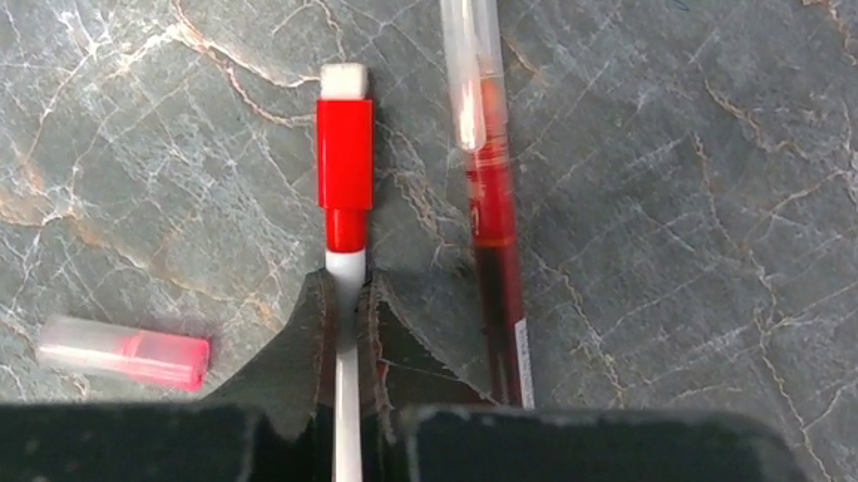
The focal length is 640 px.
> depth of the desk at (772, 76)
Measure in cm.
Looks like 13.7 centimeters.
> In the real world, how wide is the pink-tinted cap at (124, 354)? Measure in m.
0.012 meters
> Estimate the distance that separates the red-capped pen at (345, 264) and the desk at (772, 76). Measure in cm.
My estimate is 10.1 centimeters.
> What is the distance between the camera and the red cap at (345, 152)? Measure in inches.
Around 5.4 inches.
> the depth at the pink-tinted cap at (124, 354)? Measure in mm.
About 158 millimeters from the camera.
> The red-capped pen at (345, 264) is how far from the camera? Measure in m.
It's 0.142 meters away.
